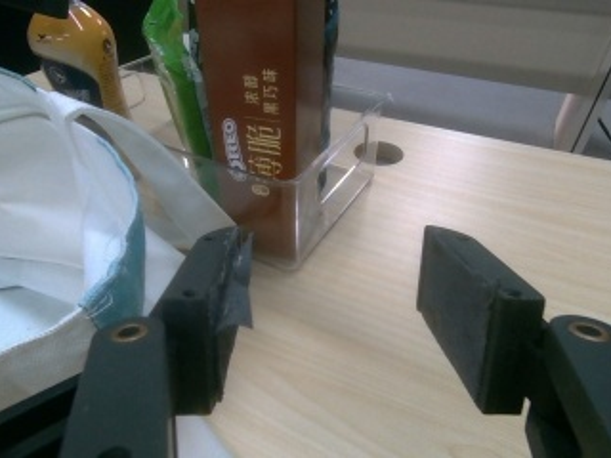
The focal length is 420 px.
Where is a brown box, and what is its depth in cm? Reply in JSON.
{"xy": [262, 35], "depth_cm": 20.4}
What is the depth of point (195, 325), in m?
0.07
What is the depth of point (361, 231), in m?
0.33
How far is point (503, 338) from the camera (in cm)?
7.1
